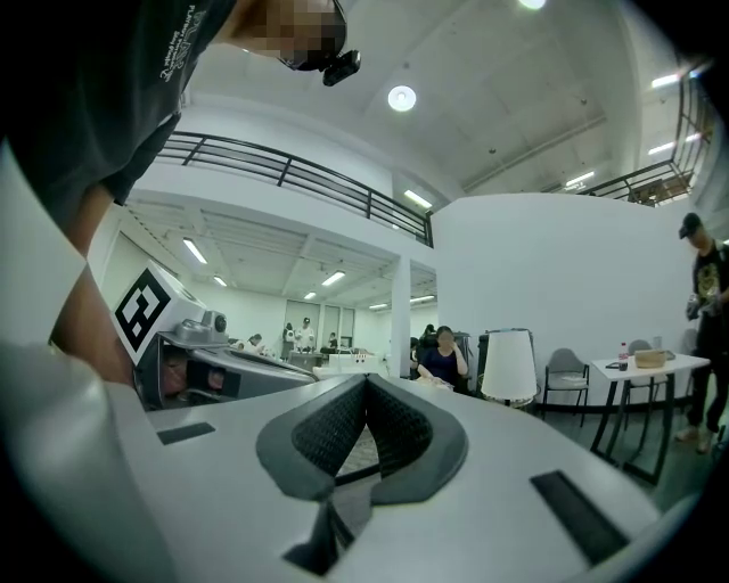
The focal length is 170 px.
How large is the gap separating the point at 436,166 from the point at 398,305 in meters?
4.752

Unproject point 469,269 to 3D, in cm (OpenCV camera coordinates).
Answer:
(177.2, -34.4, 267.2)

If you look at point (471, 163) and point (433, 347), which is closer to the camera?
point (433, 347)

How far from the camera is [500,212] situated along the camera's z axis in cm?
227.1

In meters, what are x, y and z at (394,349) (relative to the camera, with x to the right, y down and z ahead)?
(0.445, 0.922, 2.566)

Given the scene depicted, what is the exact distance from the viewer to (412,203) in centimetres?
568.6

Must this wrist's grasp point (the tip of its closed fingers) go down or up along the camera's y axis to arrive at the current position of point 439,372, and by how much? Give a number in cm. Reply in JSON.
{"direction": "down", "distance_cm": 78.5}

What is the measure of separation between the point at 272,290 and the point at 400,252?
5.086 meters

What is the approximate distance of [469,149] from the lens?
3.796 meters

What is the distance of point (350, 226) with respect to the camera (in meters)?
2.426

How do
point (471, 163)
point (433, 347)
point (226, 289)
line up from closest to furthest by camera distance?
1. point (433, 347)
2. point (471, 163)
3. point (226, 289)

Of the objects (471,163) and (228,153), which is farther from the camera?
(471,163)

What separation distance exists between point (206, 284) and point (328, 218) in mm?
5988

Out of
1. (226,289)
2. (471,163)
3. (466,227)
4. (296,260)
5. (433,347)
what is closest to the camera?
(433,347)

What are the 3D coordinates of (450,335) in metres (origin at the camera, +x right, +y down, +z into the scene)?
(0.900, 0.489, 1.696)

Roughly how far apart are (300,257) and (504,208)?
370.3cm

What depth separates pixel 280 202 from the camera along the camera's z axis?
1.999 m

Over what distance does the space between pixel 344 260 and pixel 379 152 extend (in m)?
2.662

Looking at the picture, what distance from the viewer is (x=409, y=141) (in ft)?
12.796

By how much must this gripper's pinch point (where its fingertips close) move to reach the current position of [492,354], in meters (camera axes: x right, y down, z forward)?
(0.351, 0.125, 0.284)

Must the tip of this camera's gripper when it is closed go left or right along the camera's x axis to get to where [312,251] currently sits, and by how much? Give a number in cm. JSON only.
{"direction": "left", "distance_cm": 105.5}

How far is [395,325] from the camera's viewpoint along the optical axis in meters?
2.659

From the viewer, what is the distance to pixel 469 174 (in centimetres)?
467.8

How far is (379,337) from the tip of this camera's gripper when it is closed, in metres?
7.161

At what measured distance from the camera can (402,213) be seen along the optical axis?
3.402 meters

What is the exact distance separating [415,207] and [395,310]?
4.710 meters

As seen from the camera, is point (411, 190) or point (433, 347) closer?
point (433, 347)
